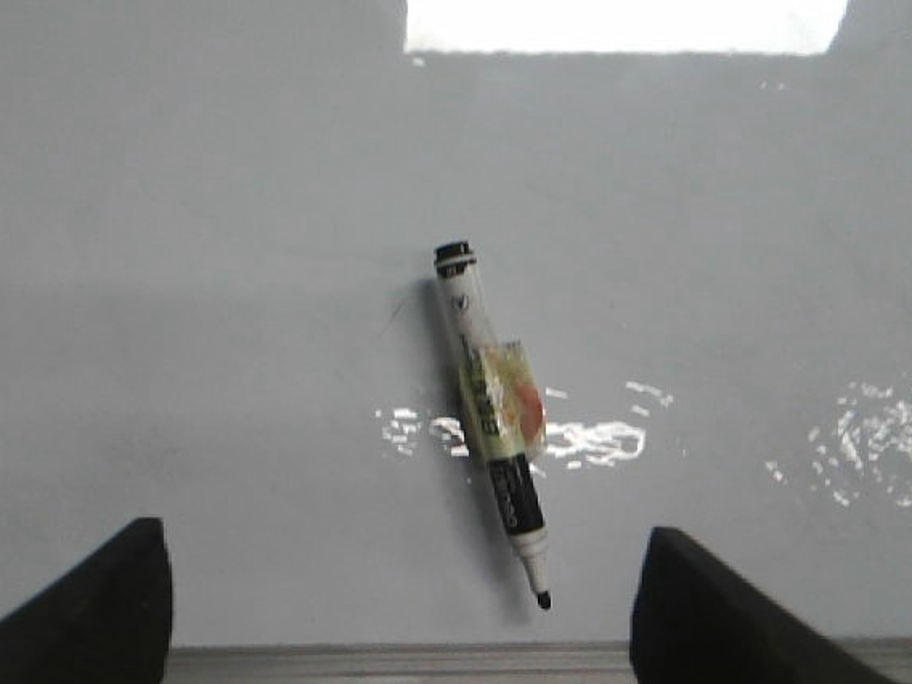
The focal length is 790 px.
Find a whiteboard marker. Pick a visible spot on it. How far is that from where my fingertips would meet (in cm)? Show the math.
Where the fingertips would meet: at (406, 578), depth ≈ 11.6 cm
Whiteboard marker: at (498, 429), depth ≈ 27.9 cm
Forward = object depth - fingertip depth = 27.9 - 11.6 = 16.3 cm
Right of the fingertips ≈ 3.2 cm
Down from the fingertips ≈ -0.6 cm
Distance = sqrt(forward^2 + right^2 + down^2) = sqrt(16.3^2 + 3.2^2 + (-0.6)^2) = 16.6 cm
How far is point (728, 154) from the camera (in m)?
0.317
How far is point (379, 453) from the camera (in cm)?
29.9
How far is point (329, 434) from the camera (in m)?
0.298
